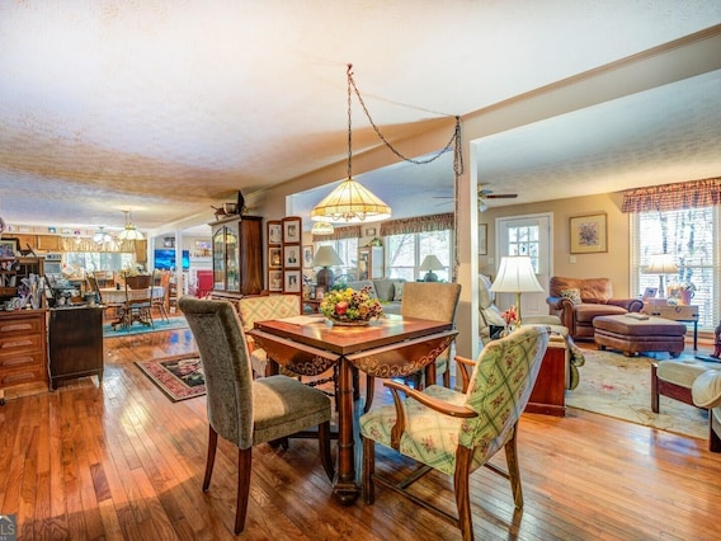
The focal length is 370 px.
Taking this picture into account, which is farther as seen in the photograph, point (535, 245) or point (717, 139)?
point (535, 245)

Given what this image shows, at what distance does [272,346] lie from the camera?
2.24 m

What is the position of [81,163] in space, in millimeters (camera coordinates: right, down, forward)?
(-3108, -1194, 3970)

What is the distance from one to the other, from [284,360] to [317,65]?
5.70ft

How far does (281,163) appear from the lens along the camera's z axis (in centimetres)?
417

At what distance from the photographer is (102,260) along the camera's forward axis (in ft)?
35.5

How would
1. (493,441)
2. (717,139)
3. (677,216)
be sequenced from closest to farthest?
(493,441), (717,139), (677,216)

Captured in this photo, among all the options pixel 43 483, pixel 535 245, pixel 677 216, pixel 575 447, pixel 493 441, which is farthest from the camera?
pixel 535 245

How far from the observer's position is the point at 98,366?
3.55 metres

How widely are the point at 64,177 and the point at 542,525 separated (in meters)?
5.90

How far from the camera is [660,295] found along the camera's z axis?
5.78 metres

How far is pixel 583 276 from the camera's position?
21.5 ft

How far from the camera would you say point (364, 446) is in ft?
5.88

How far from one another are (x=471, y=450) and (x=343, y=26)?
1.98m

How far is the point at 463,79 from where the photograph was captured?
2.40 m

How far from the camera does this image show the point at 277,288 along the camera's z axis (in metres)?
5.29

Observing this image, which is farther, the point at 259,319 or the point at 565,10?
the point at 259,319

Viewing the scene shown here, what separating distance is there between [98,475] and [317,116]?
2760mm

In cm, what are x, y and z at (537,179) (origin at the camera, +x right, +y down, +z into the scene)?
(242, -125, 522)

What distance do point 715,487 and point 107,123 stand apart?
4564 millimetres

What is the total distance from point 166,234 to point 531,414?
34.8 ft

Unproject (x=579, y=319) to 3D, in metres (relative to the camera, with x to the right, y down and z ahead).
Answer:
(3.15, 0.71, 5.52)

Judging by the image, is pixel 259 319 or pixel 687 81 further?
pixel 259 319
